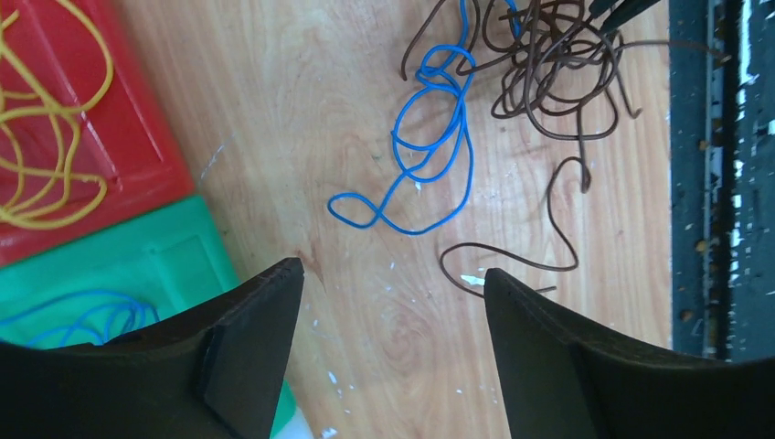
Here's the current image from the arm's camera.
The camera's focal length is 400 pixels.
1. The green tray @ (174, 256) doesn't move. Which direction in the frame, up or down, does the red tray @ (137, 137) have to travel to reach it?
down
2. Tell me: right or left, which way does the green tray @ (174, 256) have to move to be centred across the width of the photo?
right
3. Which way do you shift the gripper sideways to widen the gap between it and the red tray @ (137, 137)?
right
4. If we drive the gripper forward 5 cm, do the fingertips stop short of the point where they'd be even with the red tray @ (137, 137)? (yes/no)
No
